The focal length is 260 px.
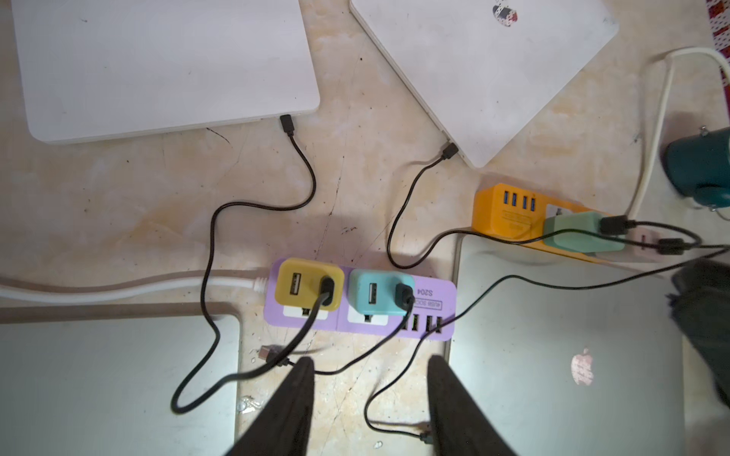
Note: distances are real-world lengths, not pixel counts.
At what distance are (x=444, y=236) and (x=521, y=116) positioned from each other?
0.155m

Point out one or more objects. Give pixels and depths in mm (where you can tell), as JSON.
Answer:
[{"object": "orange power strip", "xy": [497, 214], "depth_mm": 247}, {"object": "green charger", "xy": [576, 222], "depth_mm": 223}, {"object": "yellow charger", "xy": [306, 282], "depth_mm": 156}, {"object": "black cable plug", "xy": [286, 123]}, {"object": "purple power strip", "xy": [436, 294], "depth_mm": 223}]

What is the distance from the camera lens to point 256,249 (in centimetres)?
22.2

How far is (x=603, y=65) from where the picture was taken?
34.3cm

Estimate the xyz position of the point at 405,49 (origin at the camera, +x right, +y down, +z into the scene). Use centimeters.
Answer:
(3.9, -16.9, 26.3)

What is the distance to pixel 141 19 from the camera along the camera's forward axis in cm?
20.9

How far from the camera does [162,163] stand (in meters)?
0.214

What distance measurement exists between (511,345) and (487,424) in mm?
225

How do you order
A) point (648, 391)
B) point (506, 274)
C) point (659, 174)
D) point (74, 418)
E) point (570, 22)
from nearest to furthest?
1. point (74, 418)
2. point (506, 274)
3. point (648, 391)
4. point (570, 22)
5. point (659, 174)

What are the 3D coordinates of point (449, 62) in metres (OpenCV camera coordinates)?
(0.087, -0.162, 0.272)

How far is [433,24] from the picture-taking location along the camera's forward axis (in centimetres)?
27.3

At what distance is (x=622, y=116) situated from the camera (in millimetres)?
340

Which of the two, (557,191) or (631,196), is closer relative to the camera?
(557,191)

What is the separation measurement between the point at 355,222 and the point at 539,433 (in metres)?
0.261

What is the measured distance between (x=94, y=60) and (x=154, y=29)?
50 mm

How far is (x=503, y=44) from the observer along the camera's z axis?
290mm

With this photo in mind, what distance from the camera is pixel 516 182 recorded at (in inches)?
11.44

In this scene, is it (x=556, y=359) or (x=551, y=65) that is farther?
(x=551, y=65)
